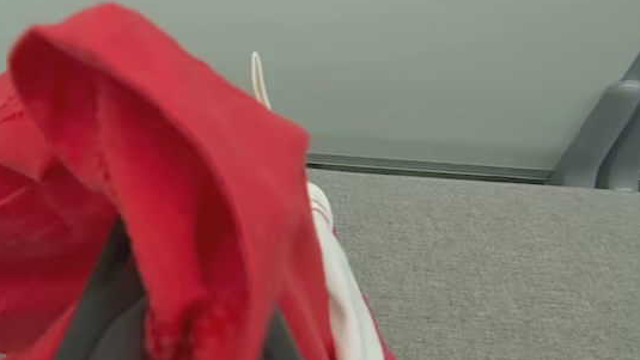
The spot at pixel column 498, row 313 or the spot at pixel column 195, row 23: which one is nearer the camera?

spot at pixel column 498, row 313

depth of the spot at pixel column 476, row 35 relative to the spot at pixel column 485, row 263, how much more
Use inches.

10.8

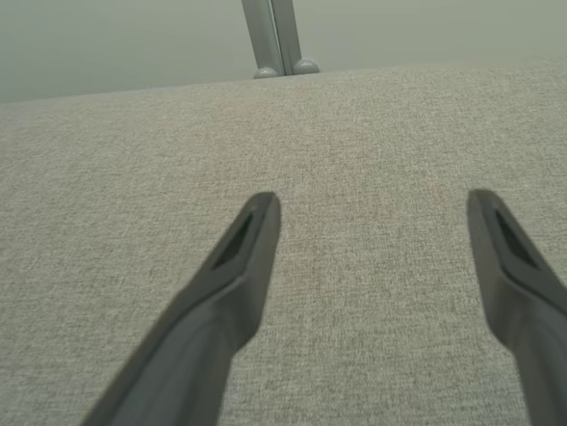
The spot at pixel column 405, row 114 or the spot at pixel column 553, row 211: which one is nearer the camera?

spot at pixel column 553, row 211

depth of the spot at pixel column 104, row 224 relative to the spot at pixel column 80, row 303, how much more
Use inches.

1.5

